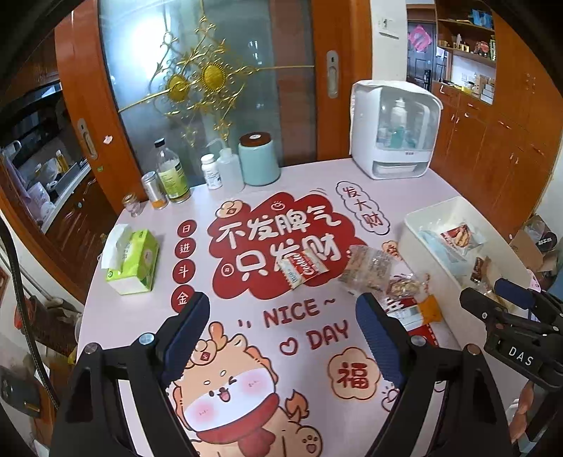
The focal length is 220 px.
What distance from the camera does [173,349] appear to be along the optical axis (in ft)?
0.232

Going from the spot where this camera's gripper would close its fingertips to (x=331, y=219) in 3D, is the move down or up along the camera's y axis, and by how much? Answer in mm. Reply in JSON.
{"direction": "up", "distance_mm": 78}

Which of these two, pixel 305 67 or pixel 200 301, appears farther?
pixel 305 67

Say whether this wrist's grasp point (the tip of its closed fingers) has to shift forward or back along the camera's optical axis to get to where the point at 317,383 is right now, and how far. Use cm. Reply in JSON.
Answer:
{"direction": "forward", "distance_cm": 13.3}

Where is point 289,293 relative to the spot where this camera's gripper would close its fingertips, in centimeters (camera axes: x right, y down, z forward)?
(1.8, 6.3, 24.6)

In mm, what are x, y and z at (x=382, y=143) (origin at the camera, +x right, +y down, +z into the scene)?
(285, -264, 511)

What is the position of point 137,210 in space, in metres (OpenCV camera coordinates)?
(-0.461, -0.089, 0.588)

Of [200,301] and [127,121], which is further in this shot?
[127,121]

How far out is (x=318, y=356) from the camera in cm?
29.3

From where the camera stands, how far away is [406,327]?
292mm

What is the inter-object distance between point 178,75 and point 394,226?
2.308 ft

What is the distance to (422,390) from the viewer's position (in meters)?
0.046

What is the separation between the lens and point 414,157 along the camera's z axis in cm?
52.5

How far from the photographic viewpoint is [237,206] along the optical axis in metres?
0.557

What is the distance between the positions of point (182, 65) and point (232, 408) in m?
0.773

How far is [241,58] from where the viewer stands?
17.35 inches

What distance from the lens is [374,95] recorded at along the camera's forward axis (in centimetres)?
41.8

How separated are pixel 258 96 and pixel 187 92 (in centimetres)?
21.3

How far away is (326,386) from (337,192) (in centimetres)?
47.0

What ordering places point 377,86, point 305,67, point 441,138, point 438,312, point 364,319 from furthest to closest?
point 441,138 → point 305,67 → point 377,86 → point 438,312 → point 364,319

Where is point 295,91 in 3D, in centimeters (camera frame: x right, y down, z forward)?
(4.7, -44.8, 55.0)

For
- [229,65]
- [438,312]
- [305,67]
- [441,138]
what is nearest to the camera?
[438,312]

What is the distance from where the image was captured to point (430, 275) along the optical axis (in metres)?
0.315

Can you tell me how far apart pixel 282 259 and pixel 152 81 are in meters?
0.610

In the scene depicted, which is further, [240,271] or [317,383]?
[240,271]

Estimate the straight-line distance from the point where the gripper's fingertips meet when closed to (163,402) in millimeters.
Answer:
94

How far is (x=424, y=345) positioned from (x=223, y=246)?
1.441ft
